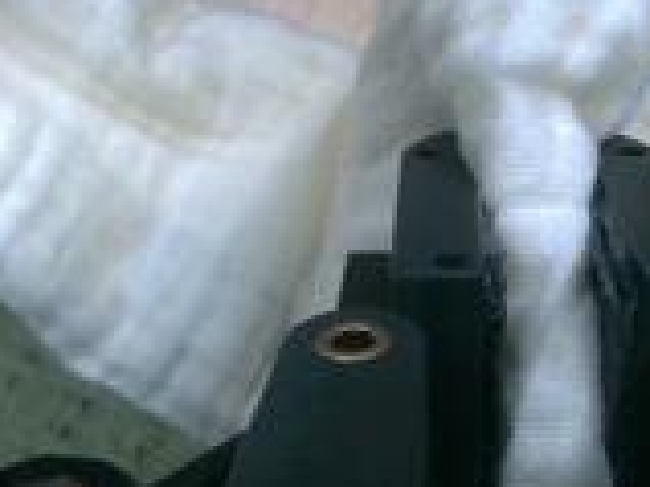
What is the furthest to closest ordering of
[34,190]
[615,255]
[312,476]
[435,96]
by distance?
[34,190], [435,96], [615,255], [312,476]

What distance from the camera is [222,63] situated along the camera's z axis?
159 mm

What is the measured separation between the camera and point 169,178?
0.510ft

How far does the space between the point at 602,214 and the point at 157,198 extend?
0.279ft

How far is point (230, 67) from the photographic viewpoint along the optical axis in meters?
0.159

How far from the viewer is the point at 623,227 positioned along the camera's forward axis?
3.30 inches

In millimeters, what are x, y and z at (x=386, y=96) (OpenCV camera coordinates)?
(8, -20, 119)

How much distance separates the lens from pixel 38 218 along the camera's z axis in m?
0.145

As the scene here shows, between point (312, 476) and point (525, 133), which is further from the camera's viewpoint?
point (525, 133)

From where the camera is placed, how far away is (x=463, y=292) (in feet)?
0.259

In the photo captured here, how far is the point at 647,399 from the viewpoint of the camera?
7.9 cm

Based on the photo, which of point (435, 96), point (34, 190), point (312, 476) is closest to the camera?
point (312, 476)

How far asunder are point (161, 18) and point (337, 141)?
0.038m

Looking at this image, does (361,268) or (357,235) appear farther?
(357,235)

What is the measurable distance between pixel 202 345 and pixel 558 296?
0.073 m

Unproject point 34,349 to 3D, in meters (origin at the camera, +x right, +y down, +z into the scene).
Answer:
(-0.089, 0.033, 0.296)

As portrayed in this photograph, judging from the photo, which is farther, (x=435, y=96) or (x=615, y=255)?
(x=435, y=96)

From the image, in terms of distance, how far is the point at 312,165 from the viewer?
0.505 feet

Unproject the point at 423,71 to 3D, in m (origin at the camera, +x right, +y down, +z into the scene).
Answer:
(0.012, -0.021, 0.108)

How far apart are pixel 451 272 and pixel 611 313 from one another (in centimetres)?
1.7

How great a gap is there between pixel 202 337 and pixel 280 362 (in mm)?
77

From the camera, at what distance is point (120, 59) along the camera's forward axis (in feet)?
0.511
